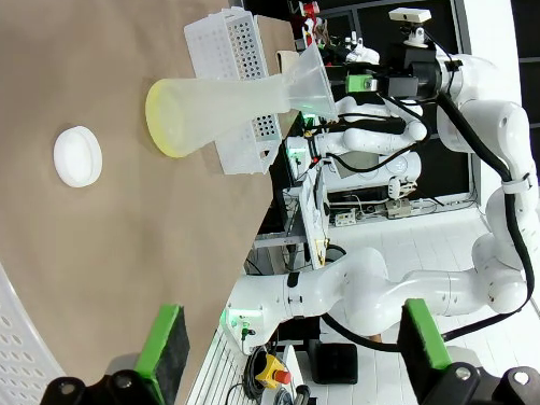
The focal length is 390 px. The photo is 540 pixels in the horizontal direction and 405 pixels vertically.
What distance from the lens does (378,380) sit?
2.73m

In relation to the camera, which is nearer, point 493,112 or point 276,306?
point 493,112

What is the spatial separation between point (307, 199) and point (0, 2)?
1902mm

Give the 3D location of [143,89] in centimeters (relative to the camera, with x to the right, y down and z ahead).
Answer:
(-15.7, -13.8, 45.0)

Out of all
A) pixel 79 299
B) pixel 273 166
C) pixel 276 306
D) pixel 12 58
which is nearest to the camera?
pixel 12 58

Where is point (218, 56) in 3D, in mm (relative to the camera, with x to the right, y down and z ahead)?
(-84, -232, 591)

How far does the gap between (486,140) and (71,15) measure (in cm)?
59.9

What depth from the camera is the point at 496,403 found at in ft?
0.28

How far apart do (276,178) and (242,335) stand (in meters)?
1.20

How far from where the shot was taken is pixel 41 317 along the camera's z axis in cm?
25.0

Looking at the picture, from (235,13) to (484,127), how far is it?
462mm

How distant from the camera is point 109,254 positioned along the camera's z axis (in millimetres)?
350

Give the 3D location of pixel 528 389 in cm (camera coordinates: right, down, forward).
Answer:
(7.0, 5.2, 8.1)

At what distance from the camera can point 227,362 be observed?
0.88m

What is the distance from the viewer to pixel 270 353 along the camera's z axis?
1078mm

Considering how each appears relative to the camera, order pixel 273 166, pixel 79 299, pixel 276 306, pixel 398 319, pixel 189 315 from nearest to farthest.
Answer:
1. pixel 79 299
2. pixel 189 315
3. pixel 398 319
4. pixel 276 306
5. pixel 273 166

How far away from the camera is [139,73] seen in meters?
0.44

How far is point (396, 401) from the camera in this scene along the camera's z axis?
2499 mm

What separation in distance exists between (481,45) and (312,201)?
285.4 cm

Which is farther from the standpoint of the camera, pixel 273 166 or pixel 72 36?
pixel 273 166

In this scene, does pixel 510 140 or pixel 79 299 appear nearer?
pixel 79 299

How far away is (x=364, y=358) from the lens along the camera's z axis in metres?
2.99

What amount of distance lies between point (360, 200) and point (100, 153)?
5.01m
